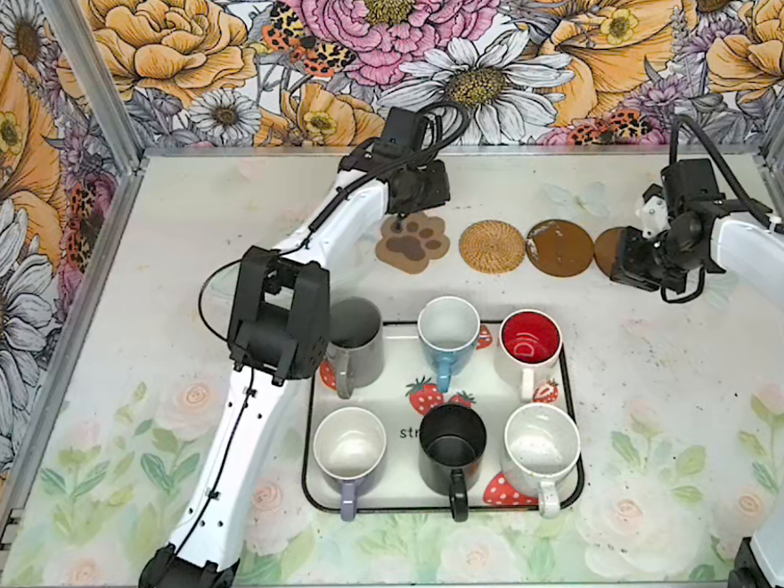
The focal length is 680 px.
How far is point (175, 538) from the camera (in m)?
0.669
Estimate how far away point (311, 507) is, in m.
0.827
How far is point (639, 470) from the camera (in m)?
0.877
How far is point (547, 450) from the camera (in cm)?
87.8
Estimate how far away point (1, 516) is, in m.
0.877
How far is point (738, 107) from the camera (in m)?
1.224
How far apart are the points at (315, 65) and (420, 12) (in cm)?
20.5
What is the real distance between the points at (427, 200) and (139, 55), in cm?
54.9
